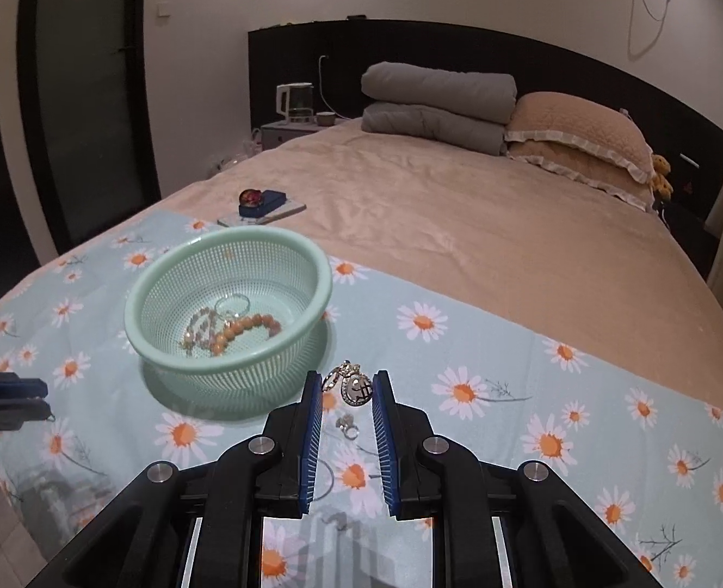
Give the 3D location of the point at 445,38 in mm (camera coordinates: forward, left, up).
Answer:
(1290, -447, 1281)

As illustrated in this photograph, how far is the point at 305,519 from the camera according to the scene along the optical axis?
0.21 metres

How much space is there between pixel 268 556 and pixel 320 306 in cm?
20.6

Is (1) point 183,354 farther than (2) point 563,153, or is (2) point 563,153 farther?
(2) point 563,153

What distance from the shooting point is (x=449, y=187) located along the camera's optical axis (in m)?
0.78

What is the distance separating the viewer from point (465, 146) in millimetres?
1209

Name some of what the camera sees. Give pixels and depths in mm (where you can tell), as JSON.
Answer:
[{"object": "folded blanket", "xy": [439, 99], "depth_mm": 1150}, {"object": "round silver pendant", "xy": [357, 389], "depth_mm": 124}, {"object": "book", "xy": [263, 206], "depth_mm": 581}, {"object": "green mesh basket", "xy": [162, 285]}]

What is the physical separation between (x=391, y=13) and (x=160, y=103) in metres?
1.36

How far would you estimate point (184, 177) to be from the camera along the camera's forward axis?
1752 millimetres

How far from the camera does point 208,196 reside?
678 millimetres

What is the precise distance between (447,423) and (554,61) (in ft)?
5.62

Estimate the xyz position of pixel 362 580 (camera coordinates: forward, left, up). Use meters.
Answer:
(0.171, -0.004, -0.199)

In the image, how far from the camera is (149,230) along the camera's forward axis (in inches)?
21.26

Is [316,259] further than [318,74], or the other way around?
[318,74]

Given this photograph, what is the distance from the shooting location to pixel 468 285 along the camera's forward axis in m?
0.44

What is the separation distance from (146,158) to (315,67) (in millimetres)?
1111

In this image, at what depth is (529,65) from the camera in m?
1.19

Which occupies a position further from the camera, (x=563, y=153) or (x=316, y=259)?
(x=563, y=153)
